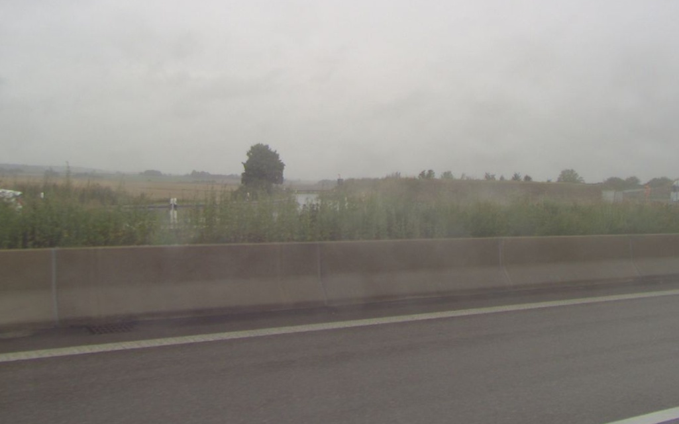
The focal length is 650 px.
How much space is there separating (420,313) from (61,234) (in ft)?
14.7

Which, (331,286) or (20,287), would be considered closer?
(20,287)

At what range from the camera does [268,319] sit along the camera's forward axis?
27.4 ft

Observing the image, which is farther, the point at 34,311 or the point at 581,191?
the point at 581,191

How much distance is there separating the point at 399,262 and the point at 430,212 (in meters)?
1.62

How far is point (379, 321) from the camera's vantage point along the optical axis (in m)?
7.56

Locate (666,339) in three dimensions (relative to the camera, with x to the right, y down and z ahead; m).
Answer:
(3.35, 1.25, 7.14)

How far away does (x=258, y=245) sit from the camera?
8.49 metres

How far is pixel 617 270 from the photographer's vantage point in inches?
498

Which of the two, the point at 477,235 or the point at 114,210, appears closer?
the point at 114,210

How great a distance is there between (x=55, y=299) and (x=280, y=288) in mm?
2829

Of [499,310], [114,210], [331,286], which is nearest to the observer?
[114,210]

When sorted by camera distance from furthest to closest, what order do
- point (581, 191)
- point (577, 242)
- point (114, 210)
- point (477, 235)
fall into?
1. point (581, 191)
2. point (577, 242)
3. point (477, 235)
4. point (114, 210)

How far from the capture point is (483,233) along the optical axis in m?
10.9

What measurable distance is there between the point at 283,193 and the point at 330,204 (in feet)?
2.48

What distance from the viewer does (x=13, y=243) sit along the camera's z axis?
7187 mm

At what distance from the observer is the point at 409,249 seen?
32.6 ft

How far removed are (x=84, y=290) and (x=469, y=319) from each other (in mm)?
4521

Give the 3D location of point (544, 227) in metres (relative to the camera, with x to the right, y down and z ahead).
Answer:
(3.67, 0.27, 12.20)

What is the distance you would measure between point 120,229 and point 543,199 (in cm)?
860

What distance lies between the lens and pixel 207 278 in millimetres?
8133

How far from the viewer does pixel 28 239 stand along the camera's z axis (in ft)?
24.4

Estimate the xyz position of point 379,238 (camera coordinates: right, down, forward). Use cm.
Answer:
(56, 37, 965)
